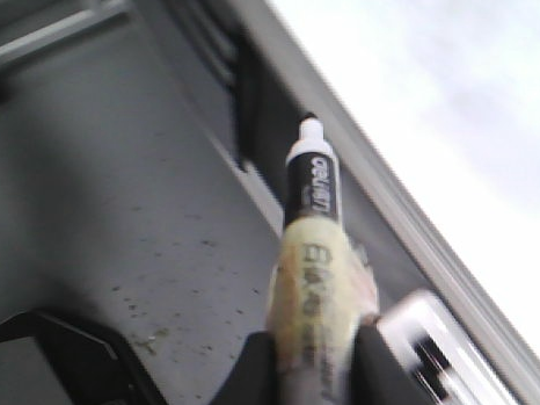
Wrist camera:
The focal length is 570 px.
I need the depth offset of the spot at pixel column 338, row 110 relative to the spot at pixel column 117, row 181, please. Around -89.0 centimeters.
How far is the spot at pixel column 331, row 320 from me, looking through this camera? Around 10.7 centimeters.
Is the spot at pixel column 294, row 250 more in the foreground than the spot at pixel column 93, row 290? Yes.
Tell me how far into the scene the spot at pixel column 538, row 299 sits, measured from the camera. Around 24.4 centimeters.
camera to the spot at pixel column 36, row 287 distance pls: Around 110.2 centimeters.
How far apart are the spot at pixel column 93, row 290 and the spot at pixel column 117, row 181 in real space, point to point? Around 22.6 centimeters.
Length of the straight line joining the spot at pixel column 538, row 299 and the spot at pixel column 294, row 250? Around 17.0 centimeters.
